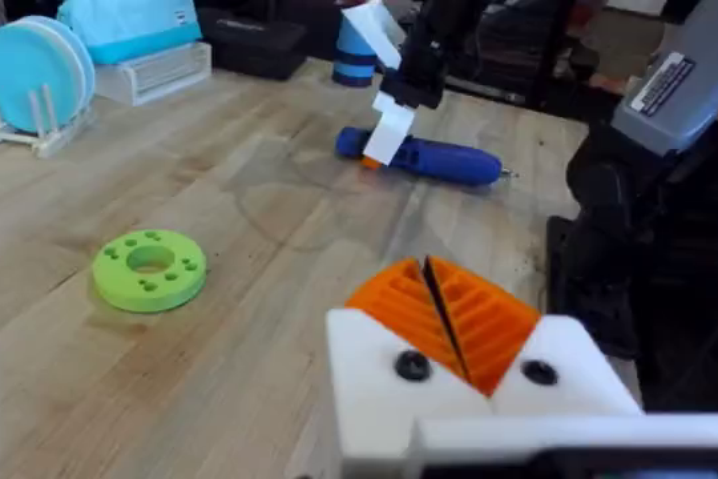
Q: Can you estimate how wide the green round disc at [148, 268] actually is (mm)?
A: ~86 millimetres
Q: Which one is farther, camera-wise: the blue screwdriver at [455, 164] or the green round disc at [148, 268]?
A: The blue screwdriver
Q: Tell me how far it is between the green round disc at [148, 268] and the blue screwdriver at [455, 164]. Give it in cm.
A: ~38.8 centimetres
